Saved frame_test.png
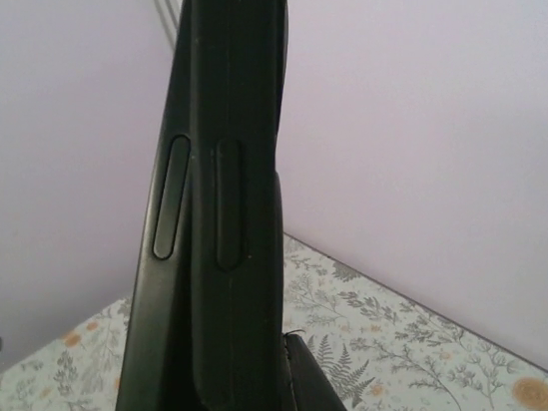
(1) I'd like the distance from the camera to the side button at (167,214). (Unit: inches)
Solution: 2.5
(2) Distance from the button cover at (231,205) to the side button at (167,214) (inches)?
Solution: 0.5
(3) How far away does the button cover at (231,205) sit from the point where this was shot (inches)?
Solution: 2.2
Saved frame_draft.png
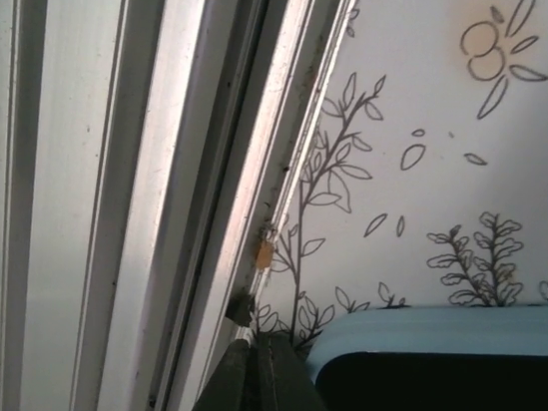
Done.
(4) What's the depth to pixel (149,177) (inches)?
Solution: 3.7
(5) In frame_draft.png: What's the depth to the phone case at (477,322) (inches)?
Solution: 2.9
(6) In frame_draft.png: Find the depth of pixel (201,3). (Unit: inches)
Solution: 3.2
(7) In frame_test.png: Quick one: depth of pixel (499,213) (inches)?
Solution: 17.2
